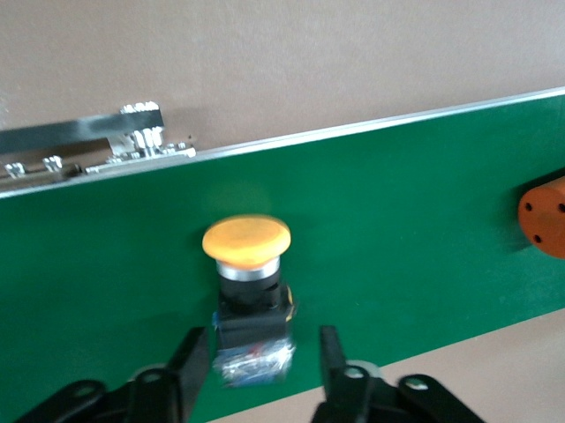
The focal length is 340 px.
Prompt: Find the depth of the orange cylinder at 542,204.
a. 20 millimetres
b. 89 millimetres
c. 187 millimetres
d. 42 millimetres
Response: c

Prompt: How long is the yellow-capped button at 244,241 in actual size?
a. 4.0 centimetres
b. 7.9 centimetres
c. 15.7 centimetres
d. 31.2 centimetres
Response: a

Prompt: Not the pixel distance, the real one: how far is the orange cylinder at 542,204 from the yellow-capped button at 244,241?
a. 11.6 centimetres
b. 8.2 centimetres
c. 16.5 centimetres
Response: c

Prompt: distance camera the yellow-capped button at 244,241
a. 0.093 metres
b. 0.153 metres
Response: b

